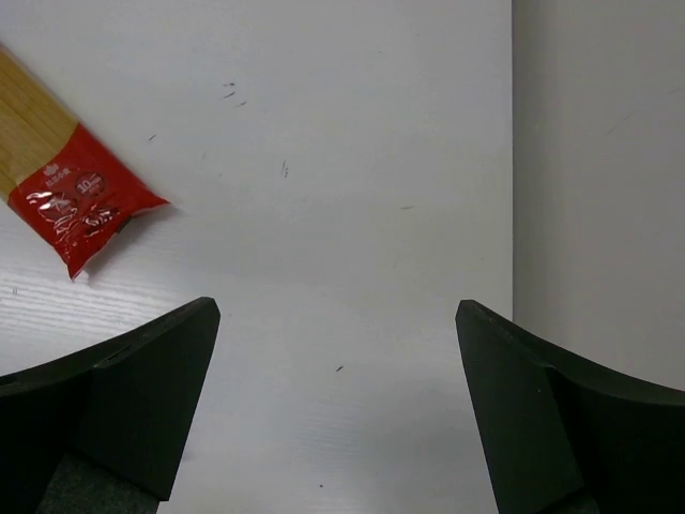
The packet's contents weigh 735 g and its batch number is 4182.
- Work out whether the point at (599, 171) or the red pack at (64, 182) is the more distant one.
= point at (599, 171)
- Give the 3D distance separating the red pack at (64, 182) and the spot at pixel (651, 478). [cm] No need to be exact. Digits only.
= 37
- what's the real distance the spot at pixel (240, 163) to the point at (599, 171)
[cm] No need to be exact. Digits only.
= 34
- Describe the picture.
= A red packet with a clear section showing yellowish strands lies on a scuffed white surface, with two dark gripper fingers in the foreground.
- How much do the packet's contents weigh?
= 735 g
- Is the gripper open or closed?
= The gripper is open.
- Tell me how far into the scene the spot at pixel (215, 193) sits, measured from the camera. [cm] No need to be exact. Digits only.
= 36
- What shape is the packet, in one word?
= Rectangular
